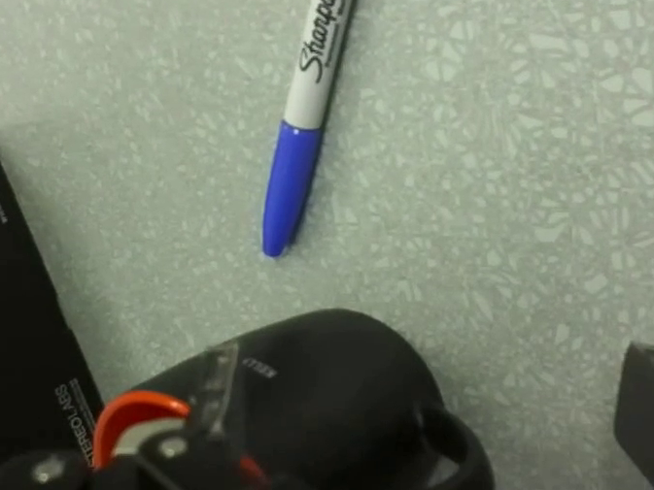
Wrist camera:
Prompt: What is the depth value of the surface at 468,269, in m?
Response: It's about 0.218 metres away.

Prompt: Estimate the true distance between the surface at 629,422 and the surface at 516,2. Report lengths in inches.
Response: ~4.1 inches

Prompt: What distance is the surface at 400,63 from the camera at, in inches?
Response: Roughly 8.3 inches from the viewpoint.

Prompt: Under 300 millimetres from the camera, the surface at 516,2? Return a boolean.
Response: true

